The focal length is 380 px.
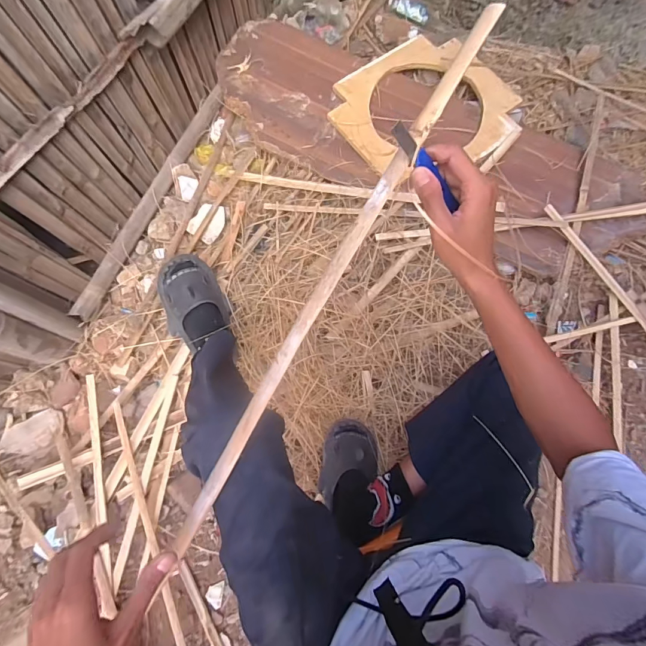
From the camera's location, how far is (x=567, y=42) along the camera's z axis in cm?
118.2

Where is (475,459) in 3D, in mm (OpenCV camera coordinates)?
(263, 235, 648)

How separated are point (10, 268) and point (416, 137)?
83.4cm

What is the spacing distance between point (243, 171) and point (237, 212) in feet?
0.558

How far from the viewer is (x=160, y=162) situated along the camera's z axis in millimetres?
1067

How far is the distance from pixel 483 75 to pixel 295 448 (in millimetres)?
1143

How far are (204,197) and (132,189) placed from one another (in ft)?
0.583

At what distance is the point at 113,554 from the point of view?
2.610 ft

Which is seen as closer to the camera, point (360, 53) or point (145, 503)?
point (145, 503)

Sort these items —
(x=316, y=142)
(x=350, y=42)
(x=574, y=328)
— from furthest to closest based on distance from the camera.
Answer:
(x=350, y=42)
(x=316, y=142)
(x=574, y=328)

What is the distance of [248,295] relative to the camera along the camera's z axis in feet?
3.044

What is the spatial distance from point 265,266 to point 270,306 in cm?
12.5

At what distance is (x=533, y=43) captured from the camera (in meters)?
1.213

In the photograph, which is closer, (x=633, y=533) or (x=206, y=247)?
(x=633, y=533)

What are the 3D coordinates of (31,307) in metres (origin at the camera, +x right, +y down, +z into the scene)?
(-0.618, -0.032, 0.832)

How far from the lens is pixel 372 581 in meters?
0.514

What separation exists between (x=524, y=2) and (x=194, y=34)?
3.199 feet

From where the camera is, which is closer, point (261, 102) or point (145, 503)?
point (145, 503)

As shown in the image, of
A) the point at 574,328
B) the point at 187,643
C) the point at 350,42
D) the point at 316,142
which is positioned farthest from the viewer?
the point at 350,42

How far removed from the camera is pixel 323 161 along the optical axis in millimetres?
1075

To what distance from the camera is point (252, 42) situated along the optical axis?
3.826 feet

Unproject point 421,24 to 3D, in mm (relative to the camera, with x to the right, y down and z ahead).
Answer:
(331, -1001, 1262)

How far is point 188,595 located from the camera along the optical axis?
810 millimetres
